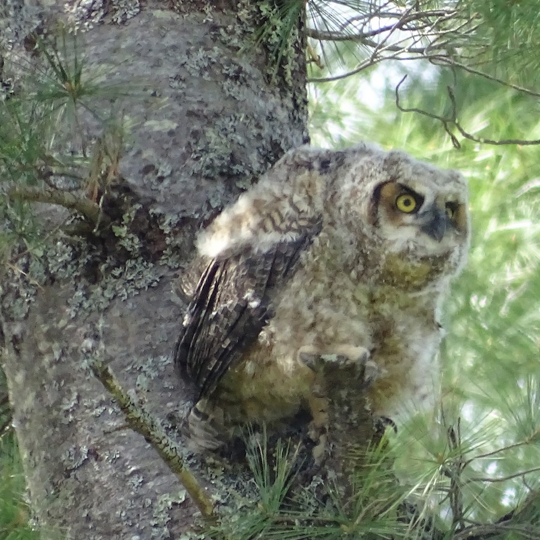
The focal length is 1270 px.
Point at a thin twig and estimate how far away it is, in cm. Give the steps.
Pixel: (154, 438)
Edges: (94, 360), (216, 518)
Span in the image = √((216 − 94)² + (518 − 360)²) = 200 px
Physical span ≈ 16.3 cm
Depth = focal length × physical span ÷ span in the image = 1270 × 16.3 ÷ 200 = 103.5 cm
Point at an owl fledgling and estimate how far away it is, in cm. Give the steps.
Pixel: (321, 285)
Edges: (189, 417), (450, 170)
Span in the image = √((450 − 189)² + (417 − 170)²) = 359 px
Physical span ≈ 35.1 cm
Depth = focal length × physical span ÷ span in the image = 1270 × 35.1 ÷ 359 = 124.2 cm
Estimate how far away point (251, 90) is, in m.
1.428
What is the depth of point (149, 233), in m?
1.312
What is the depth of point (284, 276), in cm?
123.3
